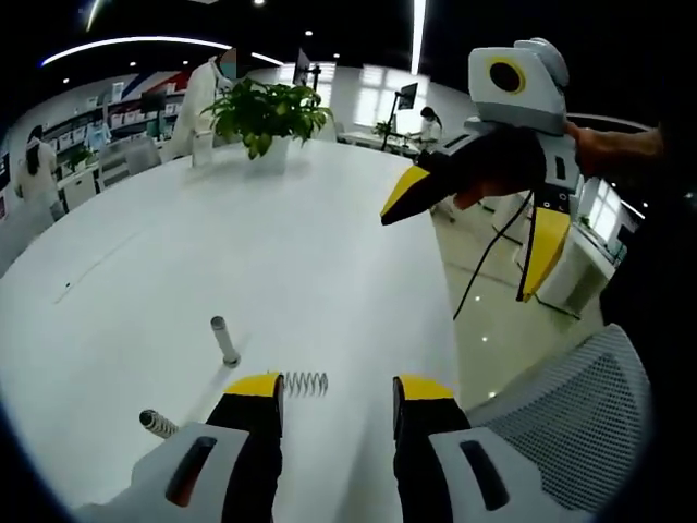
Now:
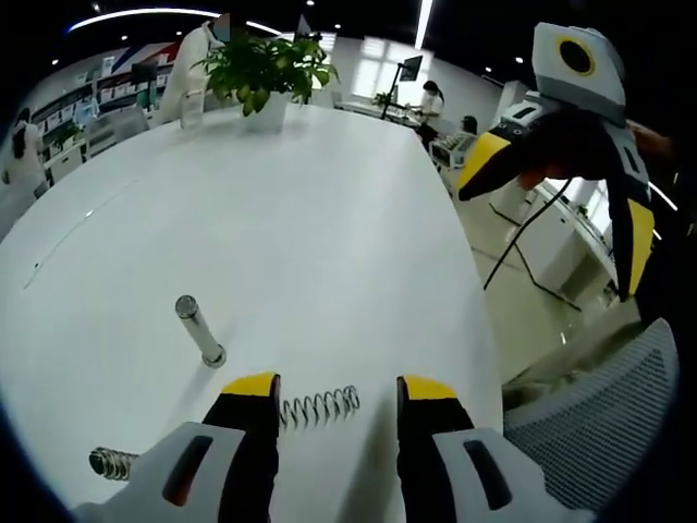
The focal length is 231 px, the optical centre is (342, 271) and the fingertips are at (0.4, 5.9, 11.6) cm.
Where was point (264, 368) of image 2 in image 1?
[273, 368]
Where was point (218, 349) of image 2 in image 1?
[235, 354]
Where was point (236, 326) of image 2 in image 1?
[249, 338]
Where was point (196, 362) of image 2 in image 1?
[218, 363]
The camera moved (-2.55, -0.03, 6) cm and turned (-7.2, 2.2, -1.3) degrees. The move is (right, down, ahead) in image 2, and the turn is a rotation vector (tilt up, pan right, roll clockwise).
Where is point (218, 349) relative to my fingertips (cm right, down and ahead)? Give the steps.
In image 1: (235, 354)
Lens distortion: too large to triangulate
Depth by eye ≈ 12.2 cm
Right of the camera ≈ -7.6 cm
Down from the camera ≈ 4.8 cm
Offset = (right, down, depth) - fingertips = (-7.6, 4.8, 12.2) - (0.4, 5.9, 11.6) = (-8.0, -1.1, 0.6) cm
Is that point where the fingertips would close? no
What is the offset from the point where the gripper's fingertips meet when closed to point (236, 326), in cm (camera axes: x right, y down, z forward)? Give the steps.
In image 1: (249, 338)
Lens distortion: too large to triangulate
Depth by eye ≈ 14.7 cm
Right of the camera ≈ -7.4 cm
Down from the camera ≈ 3.8 cm
Offset = (right, down, depth) - fingertips = (-7.4, 3.8, 14.7) - (0.4, 5.9, 11.6) = (-7.8, -2.1, 3.1) cm
Is that point where the fingertips would close? no
